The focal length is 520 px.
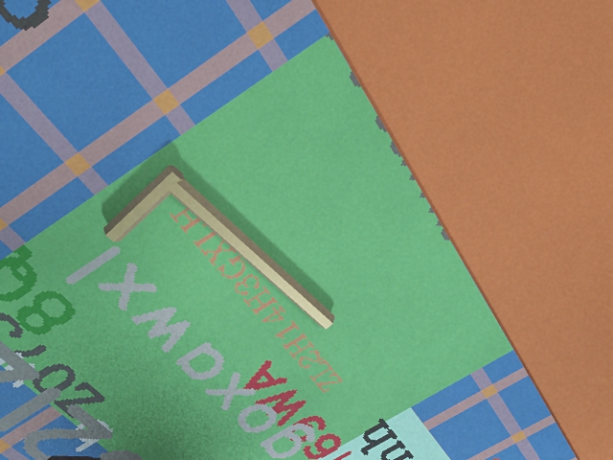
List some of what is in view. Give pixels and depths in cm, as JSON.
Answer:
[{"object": "hex key", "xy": [221, 228], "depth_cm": 15.4}]

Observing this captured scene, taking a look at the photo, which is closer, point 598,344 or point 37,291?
point 37,291

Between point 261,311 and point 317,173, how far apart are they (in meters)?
0.051

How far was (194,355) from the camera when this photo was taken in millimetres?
179

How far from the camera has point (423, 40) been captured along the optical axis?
0.145 m

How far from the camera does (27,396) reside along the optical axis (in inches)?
7.01

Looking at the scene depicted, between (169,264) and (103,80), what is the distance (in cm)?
5.7

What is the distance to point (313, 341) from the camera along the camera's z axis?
183 millimetres

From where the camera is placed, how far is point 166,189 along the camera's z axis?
0.483 feet

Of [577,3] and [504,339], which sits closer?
[577,3]

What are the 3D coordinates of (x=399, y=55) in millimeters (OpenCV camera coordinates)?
(26, -49, 146)

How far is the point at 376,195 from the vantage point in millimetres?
162

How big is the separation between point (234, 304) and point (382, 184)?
0.062m

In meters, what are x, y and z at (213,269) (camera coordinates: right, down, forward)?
(-0.030, 0.013, 0.166)

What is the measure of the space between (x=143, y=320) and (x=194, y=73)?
0.081 meters

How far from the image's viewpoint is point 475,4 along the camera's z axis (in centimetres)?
14.3

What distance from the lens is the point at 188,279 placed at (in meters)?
0.166

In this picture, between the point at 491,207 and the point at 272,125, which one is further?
the point at 491,207
